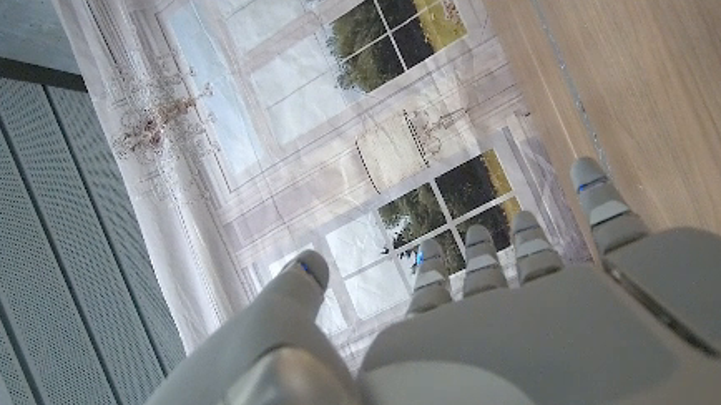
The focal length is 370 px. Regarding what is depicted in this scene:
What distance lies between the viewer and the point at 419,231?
68.5 centimetres

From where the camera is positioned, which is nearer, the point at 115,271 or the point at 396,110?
the point at 396,110

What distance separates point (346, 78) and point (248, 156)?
0.820ft

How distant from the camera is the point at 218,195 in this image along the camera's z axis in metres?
0.812

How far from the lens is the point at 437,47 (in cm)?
66.5

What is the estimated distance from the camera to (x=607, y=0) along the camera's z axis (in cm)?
24.5

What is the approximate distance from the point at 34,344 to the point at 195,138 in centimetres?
92.2

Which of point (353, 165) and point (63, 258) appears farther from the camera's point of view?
point (63, 258)

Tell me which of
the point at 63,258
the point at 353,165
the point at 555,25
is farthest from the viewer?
the point at 63,258

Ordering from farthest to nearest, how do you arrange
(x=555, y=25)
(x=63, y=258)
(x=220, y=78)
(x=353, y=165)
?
(x=63, y=258) > (x=220, y=78) > (x=353, y=165) > (x=555, y=25)

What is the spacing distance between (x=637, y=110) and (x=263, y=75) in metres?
0.666

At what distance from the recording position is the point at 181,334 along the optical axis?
849 millimetres

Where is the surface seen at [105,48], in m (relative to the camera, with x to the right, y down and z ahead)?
(-0.552, -0.310, 0.878)

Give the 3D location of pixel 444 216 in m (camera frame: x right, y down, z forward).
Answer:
(0.159, 0.024, 0.674)

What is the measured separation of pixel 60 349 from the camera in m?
1.284

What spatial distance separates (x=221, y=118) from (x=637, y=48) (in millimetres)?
741

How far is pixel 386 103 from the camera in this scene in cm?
69.6

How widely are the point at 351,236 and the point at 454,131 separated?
0.267m

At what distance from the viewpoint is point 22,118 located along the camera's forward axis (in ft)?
4.901

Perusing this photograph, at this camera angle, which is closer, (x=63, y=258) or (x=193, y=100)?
(x=193, y=100)

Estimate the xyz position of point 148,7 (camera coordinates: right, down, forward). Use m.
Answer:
(-0.445, -0.384, 0.845)

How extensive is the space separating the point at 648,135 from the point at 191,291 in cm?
84.5

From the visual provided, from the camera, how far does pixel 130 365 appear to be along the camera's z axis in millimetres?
1431
